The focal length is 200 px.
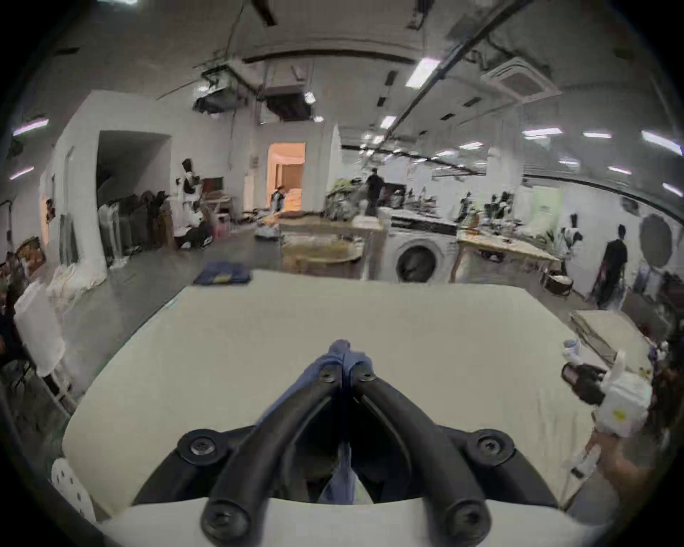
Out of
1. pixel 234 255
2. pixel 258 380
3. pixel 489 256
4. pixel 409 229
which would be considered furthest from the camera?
pixel 489 256

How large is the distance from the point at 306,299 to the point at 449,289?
0.756 metres

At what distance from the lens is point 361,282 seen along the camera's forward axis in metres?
1.007

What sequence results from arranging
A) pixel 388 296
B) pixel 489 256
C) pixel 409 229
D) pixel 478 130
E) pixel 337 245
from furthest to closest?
pixel 478 130, pixel 489 256, pixel 337 245, pixel 409 229, pixel 388 296

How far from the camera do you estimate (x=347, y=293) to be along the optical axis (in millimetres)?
892

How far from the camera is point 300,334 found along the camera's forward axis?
61.0cm

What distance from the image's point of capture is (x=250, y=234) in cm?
399.6

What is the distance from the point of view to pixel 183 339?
484mm

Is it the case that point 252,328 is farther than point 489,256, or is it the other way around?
point 489,256

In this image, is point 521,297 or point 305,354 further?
point 521,297

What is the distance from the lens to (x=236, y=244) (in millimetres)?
3374

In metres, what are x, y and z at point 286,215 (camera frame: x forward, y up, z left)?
(1.650, 0.505, 0.481)

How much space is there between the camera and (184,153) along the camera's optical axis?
3.209 m

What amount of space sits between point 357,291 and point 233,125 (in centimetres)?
639.4

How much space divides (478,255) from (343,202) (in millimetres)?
3960

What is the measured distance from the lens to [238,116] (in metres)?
4.181

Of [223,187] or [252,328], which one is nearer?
[252,328]

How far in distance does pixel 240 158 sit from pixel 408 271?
5695 millimetres

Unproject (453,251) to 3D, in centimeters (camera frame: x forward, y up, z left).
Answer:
(149.3, 18.7, -90.6)

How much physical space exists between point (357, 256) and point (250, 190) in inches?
205.86

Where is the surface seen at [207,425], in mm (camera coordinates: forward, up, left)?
(285, -321, 285)

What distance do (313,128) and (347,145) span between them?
2.256 m

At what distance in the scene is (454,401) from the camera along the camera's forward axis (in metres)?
0.408
